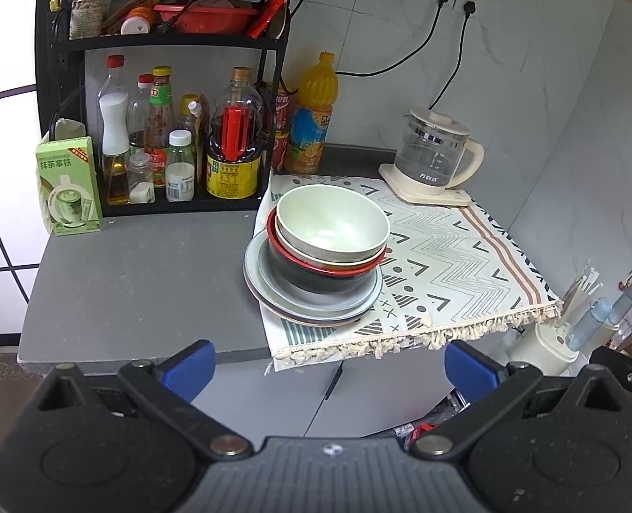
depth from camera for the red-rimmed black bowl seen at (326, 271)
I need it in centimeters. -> Estimated at 41.2 centimeters.
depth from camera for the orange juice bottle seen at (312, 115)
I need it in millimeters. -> About 681 millimeters from the camera.
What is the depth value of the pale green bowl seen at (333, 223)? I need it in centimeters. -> Roughly 51.9 centimeters from the viewpoint.
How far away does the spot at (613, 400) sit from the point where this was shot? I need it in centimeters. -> Approximately 6.2 centimeters.
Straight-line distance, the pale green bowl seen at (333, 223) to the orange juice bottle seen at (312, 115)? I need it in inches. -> 11.5 inches or so.
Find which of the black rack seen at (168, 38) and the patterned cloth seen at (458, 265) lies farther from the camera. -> The more distant is the patterned cloth.
